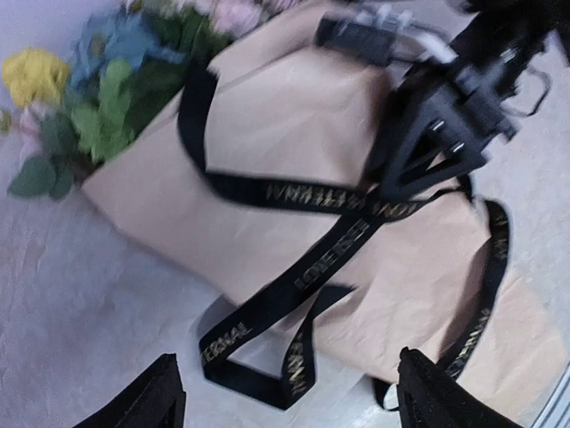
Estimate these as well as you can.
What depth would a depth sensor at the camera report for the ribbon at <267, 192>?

24.0 centimeters.

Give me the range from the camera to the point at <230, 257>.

24.5 centimeters.

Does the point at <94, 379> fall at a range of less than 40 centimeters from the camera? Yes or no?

Yes.

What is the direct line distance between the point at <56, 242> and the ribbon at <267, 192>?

21.2 centimeters.

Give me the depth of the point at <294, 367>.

20.7 centimeters.

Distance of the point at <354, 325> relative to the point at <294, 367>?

5.3 centimeters.

